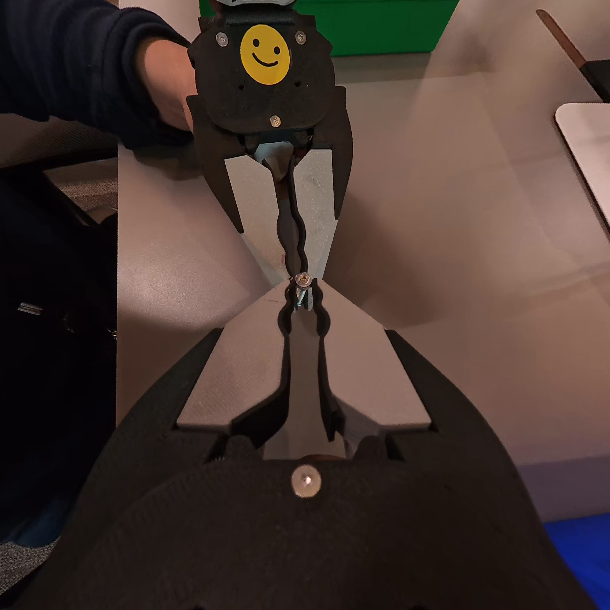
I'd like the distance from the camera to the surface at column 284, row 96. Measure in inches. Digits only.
5.5

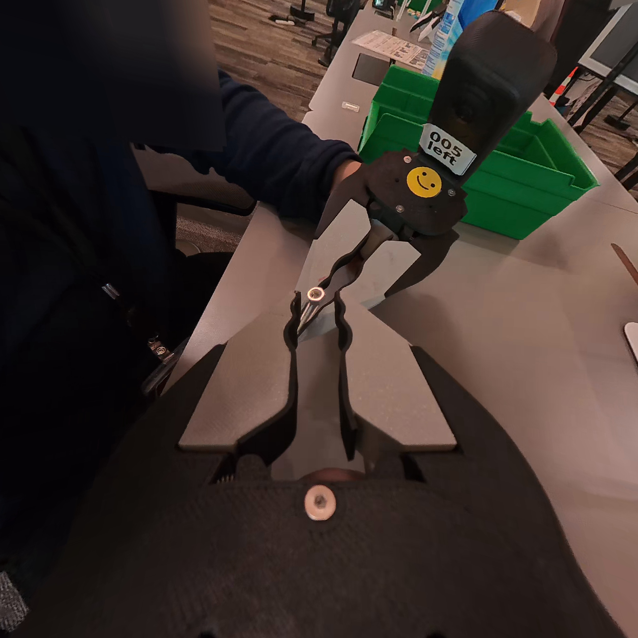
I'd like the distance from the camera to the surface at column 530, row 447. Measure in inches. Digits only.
9.3

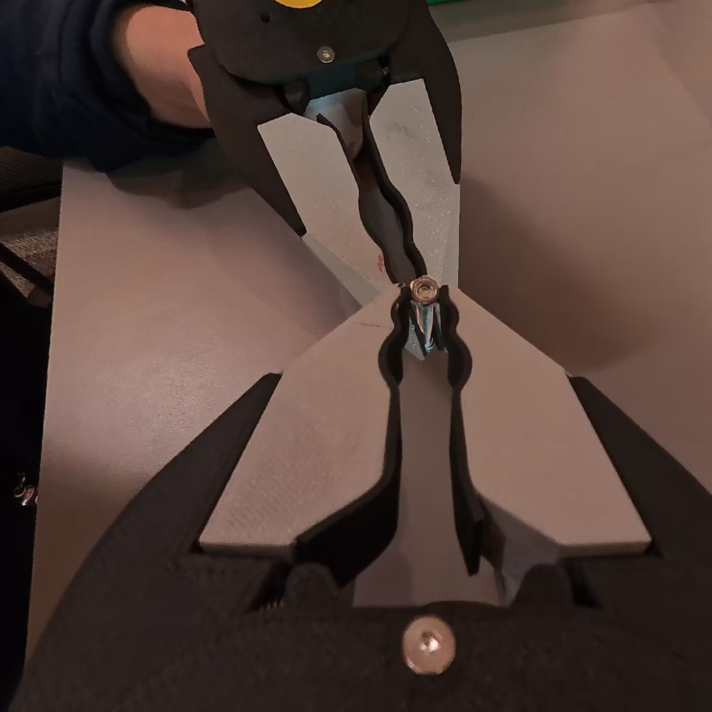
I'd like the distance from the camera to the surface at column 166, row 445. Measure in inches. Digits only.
9.1

